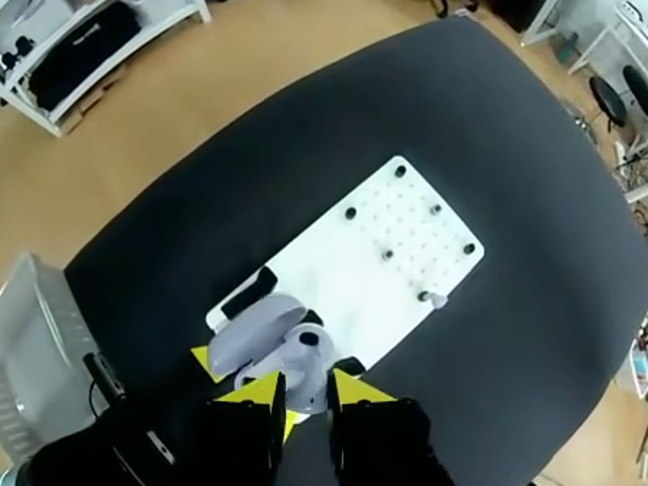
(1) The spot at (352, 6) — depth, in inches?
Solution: 54.9in
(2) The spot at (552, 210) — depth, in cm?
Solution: 34.9cm
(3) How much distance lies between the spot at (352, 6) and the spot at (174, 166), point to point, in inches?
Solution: 67.0in
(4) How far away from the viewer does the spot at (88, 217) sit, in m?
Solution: 1.120m
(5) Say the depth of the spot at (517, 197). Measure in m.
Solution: 0.351m
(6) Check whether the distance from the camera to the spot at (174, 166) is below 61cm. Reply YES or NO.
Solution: YES
